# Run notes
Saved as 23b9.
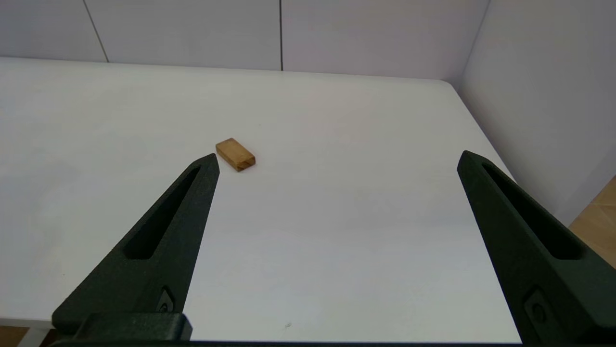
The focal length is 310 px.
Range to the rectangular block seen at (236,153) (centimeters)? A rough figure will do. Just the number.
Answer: 40
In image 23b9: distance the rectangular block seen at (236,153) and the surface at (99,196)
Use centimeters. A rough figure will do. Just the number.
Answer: 16
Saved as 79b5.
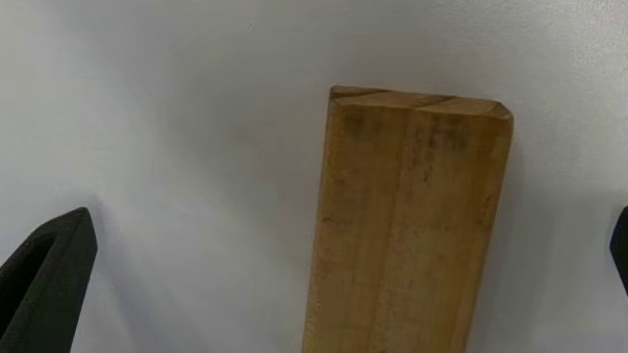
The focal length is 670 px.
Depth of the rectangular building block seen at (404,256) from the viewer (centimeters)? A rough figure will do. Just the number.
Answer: 11
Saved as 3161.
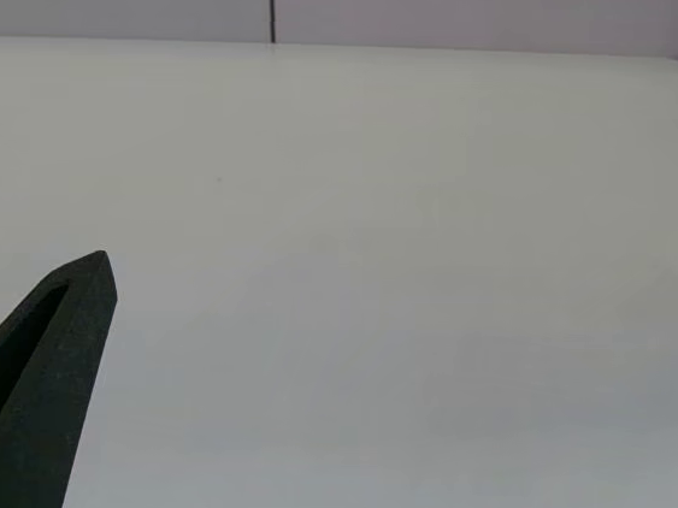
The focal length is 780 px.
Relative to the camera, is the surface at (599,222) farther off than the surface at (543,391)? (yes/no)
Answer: yes
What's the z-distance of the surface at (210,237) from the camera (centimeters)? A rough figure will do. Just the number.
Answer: 44
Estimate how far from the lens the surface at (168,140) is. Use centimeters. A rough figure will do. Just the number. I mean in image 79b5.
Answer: 12
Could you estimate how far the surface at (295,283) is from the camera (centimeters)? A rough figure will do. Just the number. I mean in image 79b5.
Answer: 13
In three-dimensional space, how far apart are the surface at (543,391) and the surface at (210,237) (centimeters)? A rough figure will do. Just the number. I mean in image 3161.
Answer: 20
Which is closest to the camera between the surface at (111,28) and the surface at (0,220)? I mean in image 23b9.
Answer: surface at (0,220)
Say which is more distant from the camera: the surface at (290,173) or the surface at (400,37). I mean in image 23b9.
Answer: surface at (400,37)
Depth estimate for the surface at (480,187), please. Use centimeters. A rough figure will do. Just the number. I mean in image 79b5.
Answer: 11
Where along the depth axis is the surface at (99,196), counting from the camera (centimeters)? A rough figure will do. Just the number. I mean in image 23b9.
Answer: 36
